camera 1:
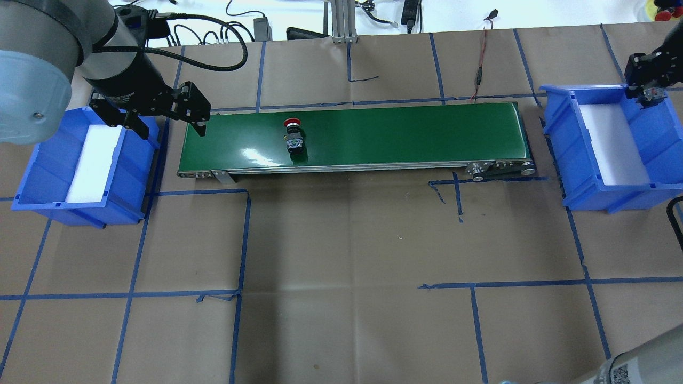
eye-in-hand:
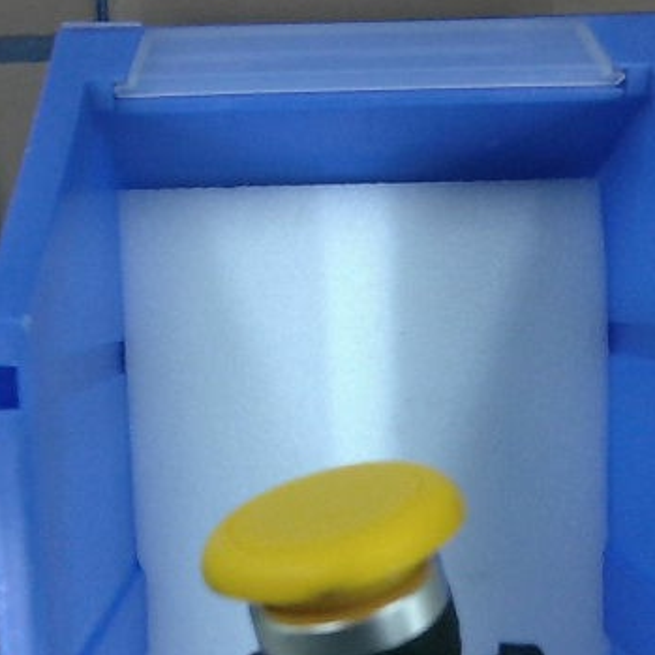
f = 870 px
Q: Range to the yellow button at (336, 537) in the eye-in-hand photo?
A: Somewhere near 13.7 cm.
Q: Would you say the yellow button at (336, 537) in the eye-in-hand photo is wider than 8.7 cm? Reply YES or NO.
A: NO.
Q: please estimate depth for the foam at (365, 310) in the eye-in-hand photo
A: Close to 31.1 cm.
